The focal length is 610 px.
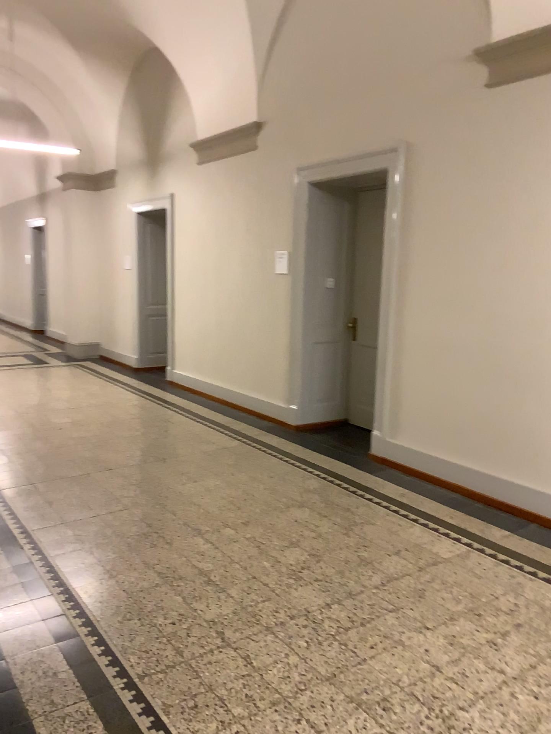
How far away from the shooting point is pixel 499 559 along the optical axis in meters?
3.35

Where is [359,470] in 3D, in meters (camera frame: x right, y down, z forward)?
(0.66, 0.88, 4.79)

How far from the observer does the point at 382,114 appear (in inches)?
188

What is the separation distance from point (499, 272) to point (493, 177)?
0.63 metres

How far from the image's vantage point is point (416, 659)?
97.4 inches

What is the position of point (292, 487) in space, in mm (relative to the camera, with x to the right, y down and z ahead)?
(132, 928, 4387)

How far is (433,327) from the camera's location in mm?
4547

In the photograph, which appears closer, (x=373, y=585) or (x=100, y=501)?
(x=373, y=585)

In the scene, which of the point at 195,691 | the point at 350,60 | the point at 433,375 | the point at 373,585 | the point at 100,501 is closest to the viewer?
the point at 195,691

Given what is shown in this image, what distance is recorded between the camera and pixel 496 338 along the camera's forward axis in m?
4.08

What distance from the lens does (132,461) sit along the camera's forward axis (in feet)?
16.1

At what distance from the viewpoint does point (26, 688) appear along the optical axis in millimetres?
2234

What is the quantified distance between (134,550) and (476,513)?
219 cm

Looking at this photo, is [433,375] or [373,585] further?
[433,375]

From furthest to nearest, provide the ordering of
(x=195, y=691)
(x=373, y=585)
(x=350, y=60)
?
1. (x=350, y=60)
2. (x=373, y=585)
3. (x=195, y=691)

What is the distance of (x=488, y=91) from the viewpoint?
4039mm

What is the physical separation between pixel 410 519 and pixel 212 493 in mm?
1351

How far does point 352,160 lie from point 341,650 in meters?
3.74

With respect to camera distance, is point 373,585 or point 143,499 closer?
point 373,585

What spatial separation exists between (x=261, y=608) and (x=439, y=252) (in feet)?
9.31

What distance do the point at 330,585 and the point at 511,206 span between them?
2.61 meters

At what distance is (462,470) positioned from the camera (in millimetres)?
4340

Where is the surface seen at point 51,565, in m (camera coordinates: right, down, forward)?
(-1.16, 1.07, 3.17)
